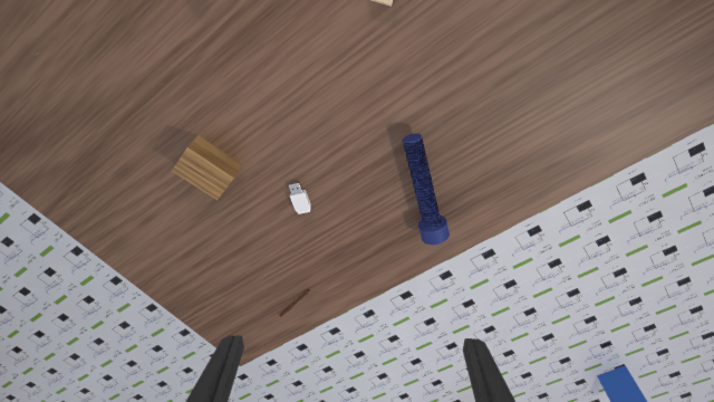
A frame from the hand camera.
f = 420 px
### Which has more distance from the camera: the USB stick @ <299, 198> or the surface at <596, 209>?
The surface at <596, 209>.

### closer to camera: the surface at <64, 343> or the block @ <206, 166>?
The block @ <206, 166>.

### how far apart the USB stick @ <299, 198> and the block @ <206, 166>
~98 mm.

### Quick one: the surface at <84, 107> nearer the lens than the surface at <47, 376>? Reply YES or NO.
YES.

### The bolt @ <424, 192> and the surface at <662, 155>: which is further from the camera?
The surface at <662, 155>.

